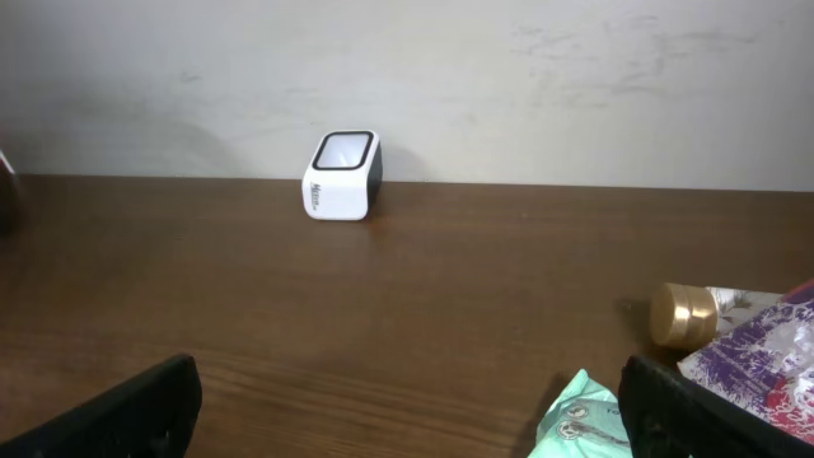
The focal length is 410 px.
### Guess how far the green packet is from the lens.
22.8 cm

### The green packet is on the left or the right of the end effector?
right

### Up or down from the gripper's aim in the wrist cam: how far to the green packet?
down: 12.6 cm

